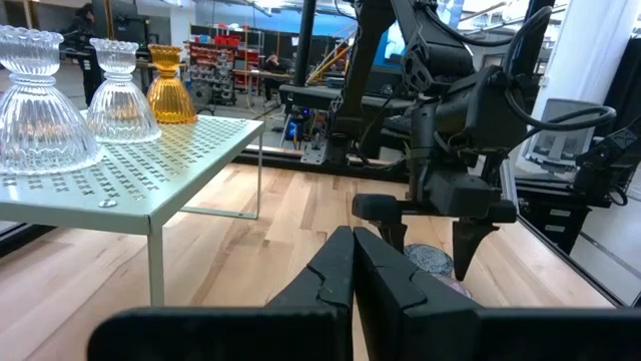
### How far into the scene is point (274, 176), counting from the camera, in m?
Close to 0.554 meters.

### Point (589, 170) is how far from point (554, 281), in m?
Estimated: 0.466 meters.

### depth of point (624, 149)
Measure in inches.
Somewhere near 26.2 inches.

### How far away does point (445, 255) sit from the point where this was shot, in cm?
Point (445, 255) sits about 39.4 centimeters away.

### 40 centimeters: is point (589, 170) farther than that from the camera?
Yep

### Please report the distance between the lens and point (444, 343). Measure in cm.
It's roughly 4.4 centimeters from the lens.

